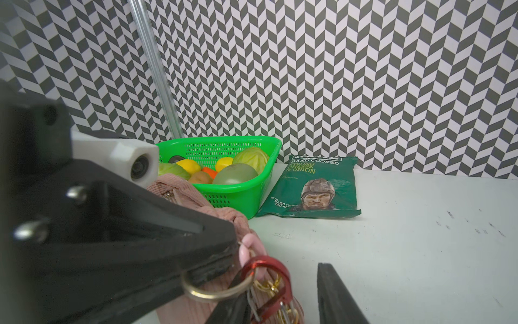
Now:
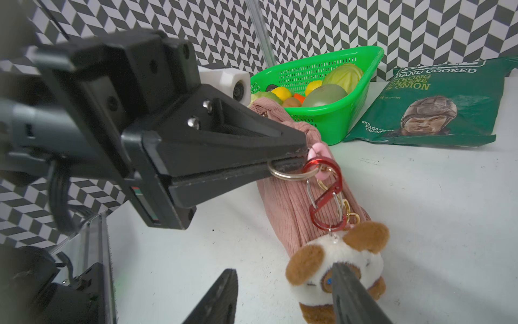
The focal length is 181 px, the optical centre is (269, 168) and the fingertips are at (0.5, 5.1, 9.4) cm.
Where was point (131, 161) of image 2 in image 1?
out of view
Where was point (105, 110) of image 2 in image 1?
out of view
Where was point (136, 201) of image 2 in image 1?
out of view
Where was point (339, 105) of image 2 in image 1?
[251, 184]
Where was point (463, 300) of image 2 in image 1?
out of view
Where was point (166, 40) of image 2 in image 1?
[14, 95]
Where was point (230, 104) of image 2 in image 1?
[124, 189]
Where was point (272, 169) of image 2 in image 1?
[188, 287]
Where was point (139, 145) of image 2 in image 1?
out of view
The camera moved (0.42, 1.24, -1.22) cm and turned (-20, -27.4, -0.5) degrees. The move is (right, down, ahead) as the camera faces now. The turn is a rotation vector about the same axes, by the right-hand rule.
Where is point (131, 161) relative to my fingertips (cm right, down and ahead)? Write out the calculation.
In image 1: out of view, so can't triangulate
Depth ≈ 8.8 cm
Right of the camera = (x − centre x) × depth / focal length = (131 − 269) × 8.8 / 181 = -6.7 cm
Down from the camera = (y − centre y) × depth / focal length = (161 − 168) × 8.8 / 181 = -0.3 cm
Offset = (right, down, depth) − fingertips = (-6.7, -0.3, 8.8) − (0.5, 5.1, 9.4) = (-7.2, -5.4, -0.6) cm
If I closed now, would that point be between the fingertips? no
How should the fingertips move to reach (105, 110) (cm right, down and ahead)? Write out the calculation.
In image 1: out of view, so can't triangulate
Depth ≈ 7.7 cm
Right of the camera ≈ -7.1 cm
Down from the camera ≈ -2.3 cm
Offset = (right, down, depth) − fingertips = (-7.1, -2.3, 7.7) − (0.5, 5.1, 9.4) = (-7.6, -7.4, -1.7) cm
If I closed now, would that point be between the fingertips? no
